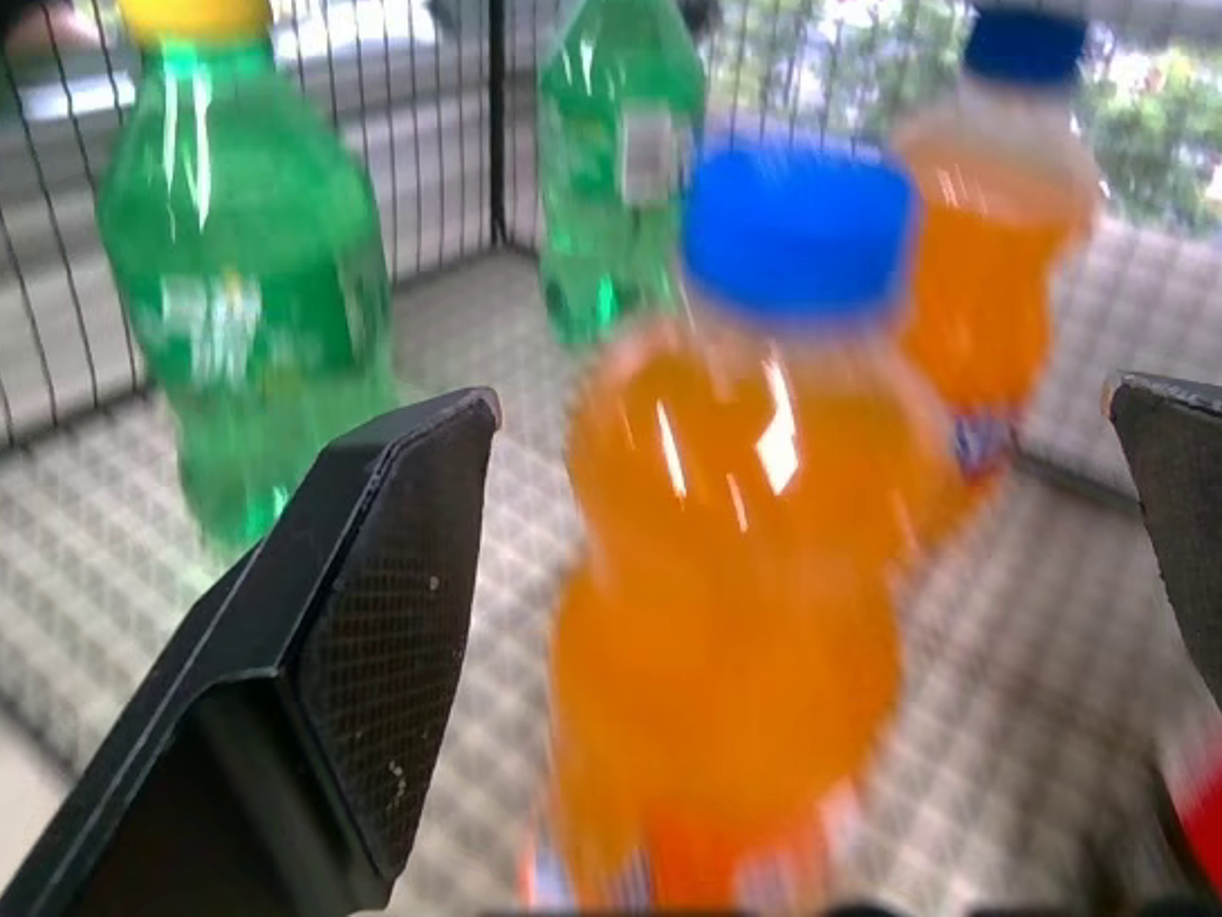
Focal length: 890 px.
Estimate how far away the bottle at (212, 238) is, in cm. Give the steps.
Physical span ≈ 6.1 cm
Endpoints: (112, 271), (368, 188)
Span in the image = √((368 - 112)² + (271 - 188)²) = 269 px
Distance from the camera = focal length · physical span / span in the image = 890 · 6.1 / 269 = 20.2 cm
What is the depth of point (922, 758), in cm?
23.3
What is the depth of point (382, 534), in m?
0.07
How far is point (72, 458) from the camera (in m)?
0.29
